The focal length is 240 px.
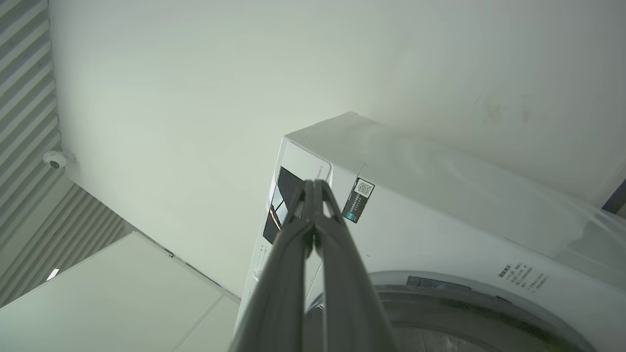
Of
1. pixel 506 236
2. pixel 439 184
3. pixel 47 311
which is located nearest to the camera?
pixel 506 236

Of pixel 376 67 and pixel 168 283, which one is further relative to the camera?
pixel 168 283

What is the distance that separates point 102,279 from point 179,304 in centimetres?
45.6

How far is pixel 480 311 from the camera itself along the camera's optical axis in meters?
0.281

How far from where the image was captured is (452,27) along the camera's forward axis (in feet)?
2.322

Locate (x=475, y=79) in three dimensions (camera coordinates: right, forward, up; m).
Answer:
(0.505, 0.725, 0.286)

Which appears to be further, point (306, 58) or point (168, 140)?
point (168, 140)

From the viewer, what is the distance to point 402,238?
336 mm

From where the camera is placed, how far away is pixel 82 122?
153.1 centimetres

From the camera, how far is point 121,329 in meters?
1.112

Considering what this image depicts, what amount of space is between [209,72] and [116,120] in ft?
2.537

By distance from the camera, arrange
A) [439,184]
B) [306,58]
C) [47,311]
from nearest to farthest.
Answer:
1. [439,184]
2. [306,58]
3. [47,311]

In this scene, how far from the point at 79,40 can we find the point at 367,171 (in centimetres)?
175.0

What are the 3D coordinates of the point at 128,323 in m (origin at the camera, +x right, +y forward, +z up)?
(-0.890, 1.143, -0.741)

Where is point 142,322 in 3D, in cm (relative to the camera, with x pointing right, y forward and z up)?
(-83.8, 116.6, -74.7)

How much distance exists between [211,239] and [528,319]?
1.376 metres

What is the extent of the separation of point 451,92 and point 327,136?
542 millimetres

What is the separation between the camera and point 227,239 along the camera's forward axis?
1.309 meters

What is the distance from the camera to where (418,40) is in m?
0.751

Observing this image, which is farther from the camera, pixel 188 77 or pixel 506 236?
pixel 188 77

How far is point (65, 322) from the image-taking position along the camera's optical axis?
106.3 centimetres

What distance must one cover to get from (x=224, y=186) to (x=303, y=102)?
1.913 ft

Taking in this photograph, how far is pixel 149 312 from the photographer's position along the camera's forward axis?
1.216 m
